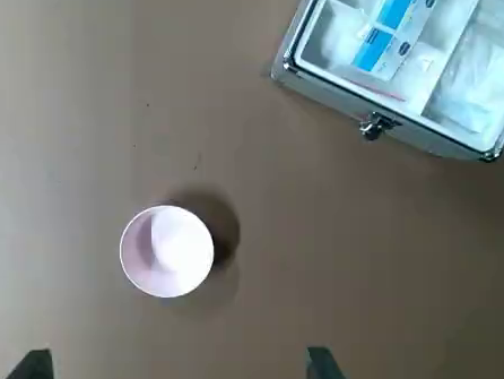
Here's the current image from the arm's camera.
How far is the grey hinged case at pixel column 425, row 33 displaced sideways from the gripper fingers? About 23.2cm right.
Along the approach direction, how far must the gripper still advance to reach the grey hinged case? The grey hinged case: 31.7cm.
